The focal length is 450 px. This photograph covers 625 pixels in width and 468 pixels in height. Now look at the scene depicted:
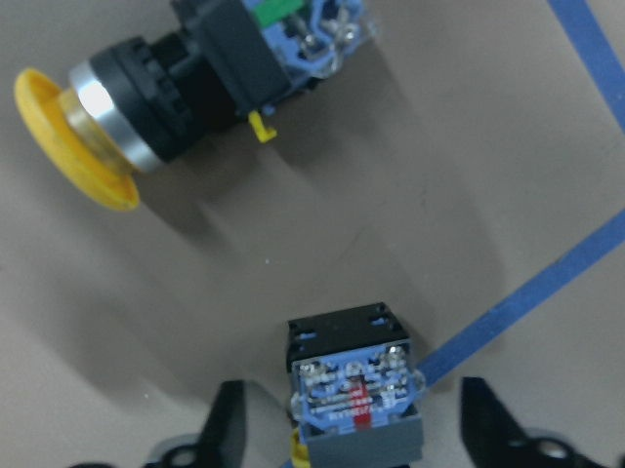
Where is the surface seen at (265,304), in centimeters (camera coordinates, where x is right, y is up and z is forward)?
(-1.6, -2.2, 14.5)

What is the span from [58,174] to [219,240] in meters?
0.049

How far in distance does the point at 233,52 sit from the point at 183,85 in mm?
14

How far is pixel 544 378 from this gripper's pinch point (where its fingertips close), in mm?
70

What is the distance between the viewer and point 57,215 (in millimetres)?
132

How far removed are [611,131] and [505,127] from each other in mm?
37

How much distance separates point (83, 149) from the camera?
100mm

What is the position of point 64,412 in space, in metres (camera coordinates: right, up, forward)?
(-0.080, -0.057, 0.145)

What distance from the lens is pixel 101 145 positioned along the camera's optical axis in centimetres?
10.1

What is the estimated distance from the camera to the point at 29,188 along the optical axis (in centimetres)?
12.9

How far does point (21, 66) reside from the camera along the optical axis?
12.3 cm

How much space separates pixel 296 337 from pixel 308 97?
71 millimetres

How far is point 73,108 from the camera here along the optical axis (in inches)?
3.87

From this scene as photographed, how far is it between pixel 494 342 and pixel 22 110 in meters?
0.153

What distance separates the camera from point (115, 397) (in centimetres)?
14.5

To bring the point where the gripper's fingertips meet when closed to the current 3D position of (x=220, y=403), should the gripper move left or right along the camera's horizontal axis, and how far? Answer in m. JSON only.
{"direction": "left", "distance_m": 0.042}

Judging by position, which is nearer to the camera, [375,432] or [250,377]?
[375,432]

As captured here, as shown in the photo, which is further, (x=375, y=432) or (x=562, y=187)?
(x=562, y=187)

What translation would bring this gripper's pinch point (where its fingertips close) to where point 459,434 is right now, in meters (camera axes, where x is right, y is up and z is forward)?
(0.039, -0.014, 0.001)

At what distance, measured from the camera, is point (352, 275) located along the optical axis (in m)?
0.146

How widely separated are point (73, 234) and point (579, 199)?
0.525ft

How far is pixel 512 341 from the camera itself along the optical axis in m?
0.158

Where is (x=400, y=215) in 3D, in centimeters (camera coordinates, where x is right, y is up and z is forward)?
(2.7, 0.6, 14.4)
